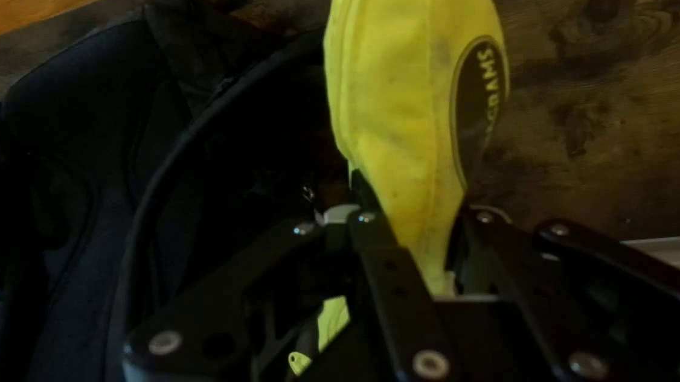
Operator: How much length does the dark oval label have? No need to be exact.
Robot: 4 cm
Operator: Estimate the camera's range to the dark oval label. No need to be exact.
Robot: 13 cm
